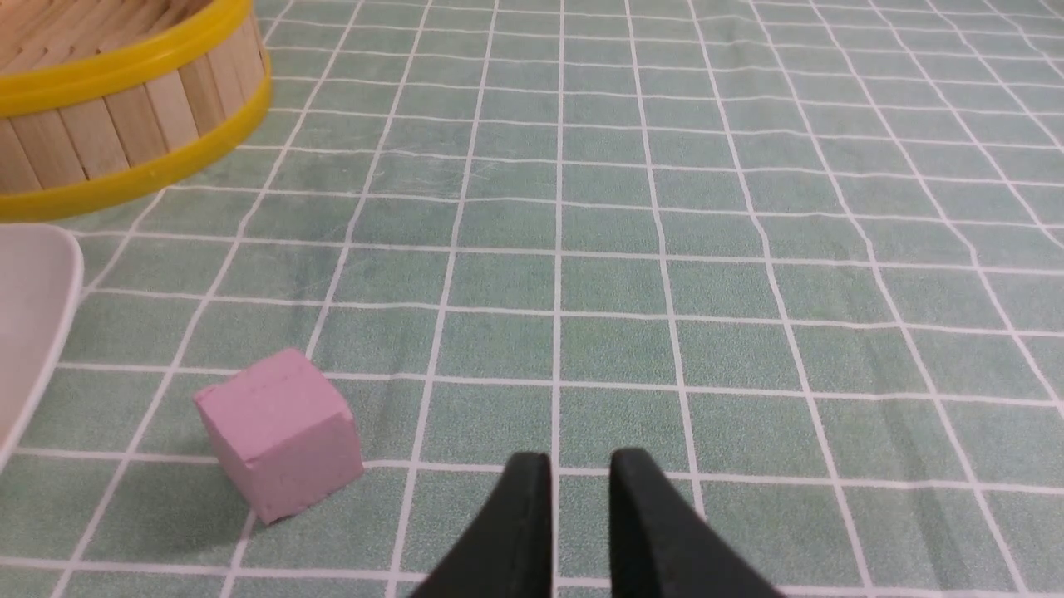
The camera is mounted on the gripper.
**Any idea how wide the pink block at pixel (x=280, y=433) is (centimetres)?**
I'd put it at 4 cm.

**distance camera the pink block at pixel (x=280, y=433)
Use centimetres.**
Close to 22 cm.

